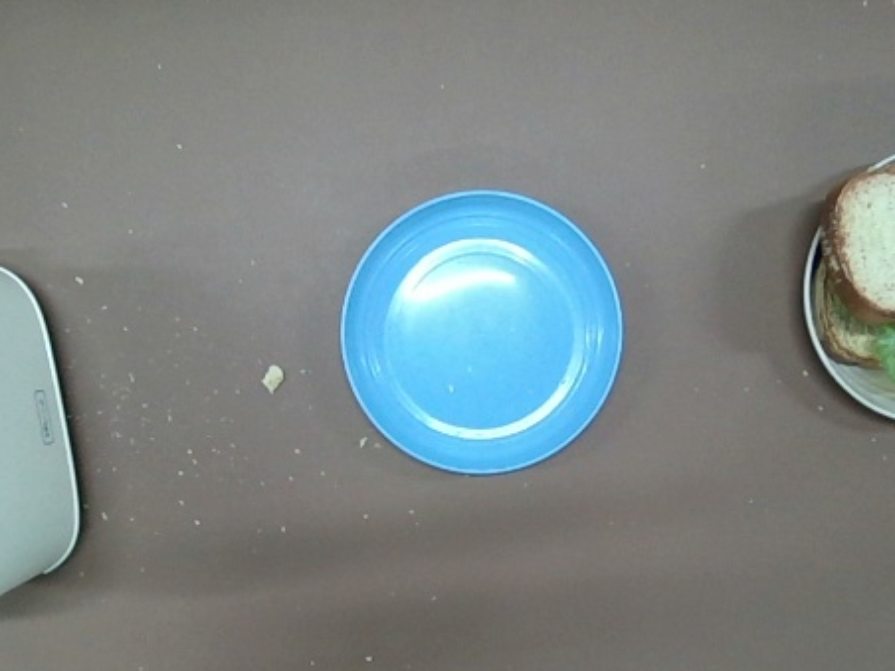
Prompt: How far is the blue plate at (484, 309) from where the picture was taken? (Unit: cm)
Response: approximately 55.5 centimetres

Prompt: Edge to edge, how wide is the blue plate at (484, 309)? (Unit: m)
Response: approximately 0.198 metres

